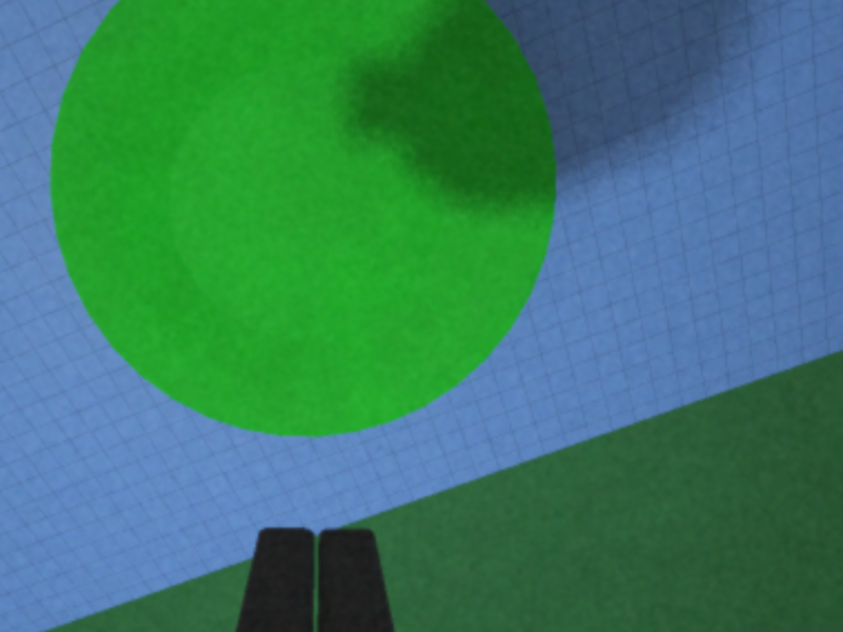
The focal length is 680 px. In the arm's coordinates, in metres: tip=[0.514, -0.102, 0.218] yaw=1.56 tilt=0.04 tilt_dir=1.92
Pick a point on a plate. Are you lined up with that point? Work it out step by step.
Plate: pixel (303, 190)
Spot straight below the gripper: (301, 229)
Offset right in the picture ≈ 0.001 m
Offset up in the picture ≈ 0.019 m
Picture right, in the arm's axes = (cos(yaw), sin(yaw)) = (cos(1.56), sin(1.56)) = (0.011, 1.000)
Picture up, in the arm's axes = (-sin(yaw), cos(yaw)) = (-1.000, 0.011)
Move = offset right · picture right + offset up · picture up = 0.001 · (0.011, 1.000) + 0.019 · (-1.000, 0.011) = (-0.019, 0.001) m
New position = tip + move = (0.514, -0.102) + (-0.019, 0.001) = (0.495, -0.101) m
Distance to move = √((-0.019)² + 0.001²) = 0.019 m
Lined up (within 0.02 m)? 0.019 < 0.02, so yes
